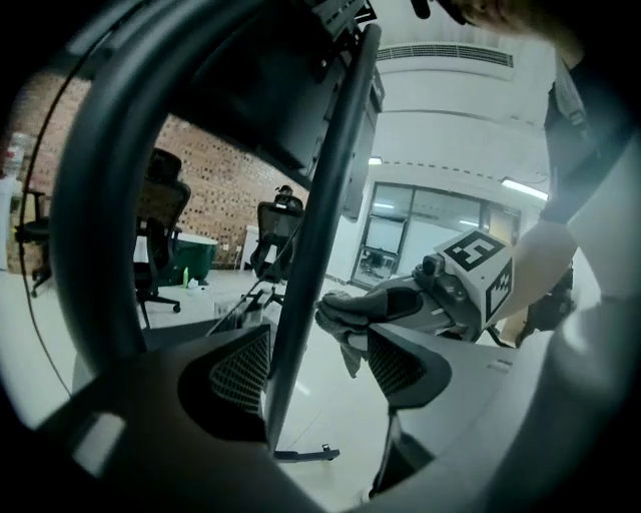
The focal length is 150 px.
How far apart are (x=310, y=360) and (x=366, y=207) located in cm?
338.6

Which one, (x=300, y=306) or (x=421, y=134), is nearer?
(x=300, y=306)

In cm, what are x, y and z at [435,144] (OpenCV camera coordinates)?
(195.9, -183.8, 188.2)

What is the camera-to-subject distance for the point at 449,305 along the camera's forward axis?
116mm

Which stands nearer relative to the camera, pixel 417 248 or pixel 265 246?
pixel 265 246

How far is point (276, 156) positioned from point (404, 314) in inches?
11.65

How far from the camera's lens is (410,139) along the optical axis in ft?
6.66

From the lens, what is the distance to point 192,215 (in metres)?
1.82

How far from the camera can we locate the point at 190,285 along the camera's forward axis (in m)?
1.48

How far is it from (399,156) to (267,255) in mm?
3193

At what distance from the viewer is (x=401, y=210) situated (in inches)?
128.98

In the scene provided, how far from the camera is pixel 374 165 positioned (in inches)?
127.79

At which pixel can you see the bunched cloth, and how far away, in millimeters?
(341,315), 137 millimeters

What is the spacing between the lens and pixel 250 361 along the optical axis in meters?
0.06

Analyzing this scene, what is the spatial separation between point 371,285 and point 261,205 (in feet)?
10.09

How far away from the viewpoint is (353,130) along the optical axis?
17.9 centimetres

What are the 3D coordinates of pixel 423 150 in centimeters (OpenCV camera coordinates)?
(189.9, -187.8, 216.3)

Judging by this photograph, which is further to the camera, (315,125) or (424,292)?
(315,125)
